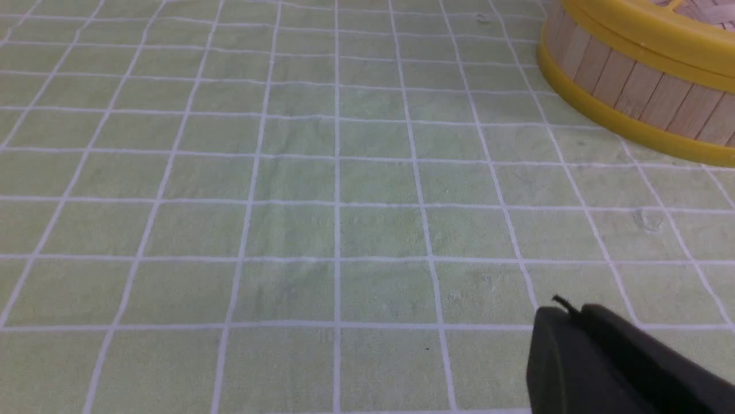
**Question:** Depth-wise, which is further back, the steamer basket located at (637, 91) or pixel (266, 352)?
**Answer:** the steamer basket located at (637, 91)

**Question:** In this picture, how far from the camera is pixel (403, 199) in centimetres? No need to be exact.
**Answer:** 30 cm

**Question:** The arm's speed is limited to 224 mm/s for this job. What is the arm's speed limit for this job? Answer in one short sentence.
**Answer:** The arm's speed limit is 224 mm/s.

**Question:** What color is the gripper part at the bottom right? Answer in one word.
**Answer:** Black

**Question:** Say the depth of pixel (37, 271). I need it in centimetres. No need to be exact.
**Answer:** 24 cm

**Question:** As seen in the photo, which lies farther from the camera: pixel (498, 391) or pixel (632, 160)?
**Answer:** pixel (632, 160)

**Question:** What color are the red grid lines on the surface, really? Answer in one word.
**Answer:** White

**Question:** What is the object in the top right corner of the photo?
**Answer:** A round basket with yellow bands

